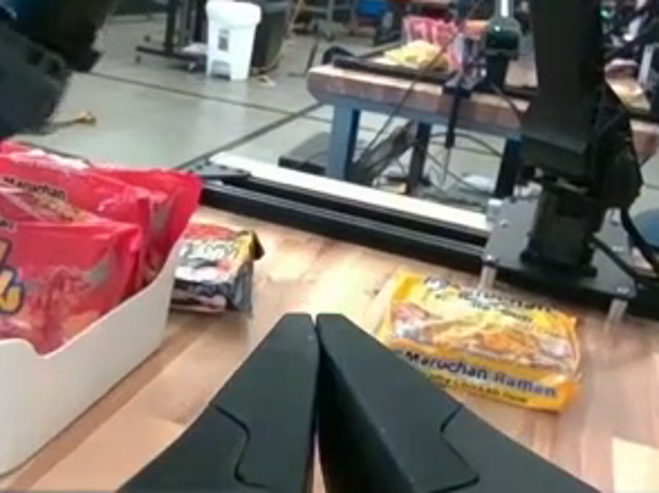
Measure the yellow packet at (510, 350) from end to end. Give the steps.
Physical span ≈ 12.7 cm
Edge pixels: (386, 315), (578, 369)
Span in the image = √((578 - 386)² + (369 - 315)²) = 199 px
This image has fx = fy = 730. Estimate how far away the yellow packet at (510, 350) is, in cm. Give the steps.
Distance from the camera = focal length · physical span / span in the image = 730 · 12.7 / 199 = 46.6 cm
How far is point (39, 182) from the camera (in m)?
0.414
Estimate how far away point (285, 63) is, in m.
6.025
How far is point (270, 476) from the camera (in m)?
0.060
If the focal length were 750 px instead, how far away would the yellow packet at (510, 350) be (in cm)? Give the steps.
Distance from the camera = focal length · physical span / span in the image = 750 · 12.7 / 199 = 47.9 cm
